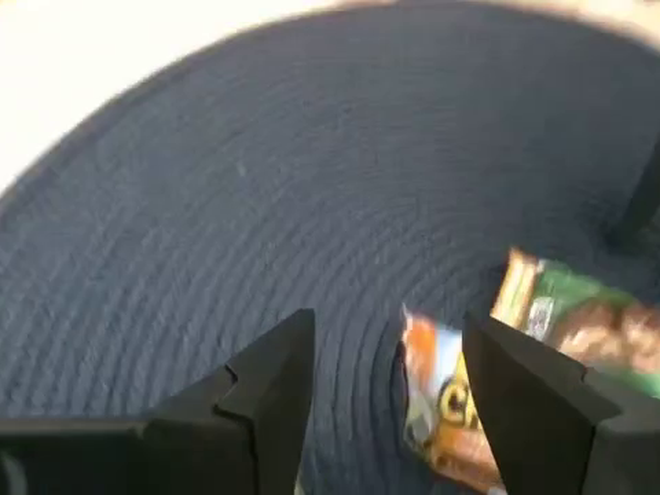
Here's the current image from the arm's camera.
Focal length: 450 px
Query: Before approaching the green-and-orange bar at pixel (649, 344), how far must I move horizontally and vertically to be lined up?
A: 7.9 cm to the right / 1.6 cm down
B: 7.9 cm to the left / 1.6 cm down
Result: A: 7.9 cm to the right / 1.6 cm down
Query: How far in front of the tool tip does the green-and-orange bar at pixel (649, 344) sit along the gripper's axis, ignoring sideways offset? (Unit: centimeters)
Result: 1.8 cm.
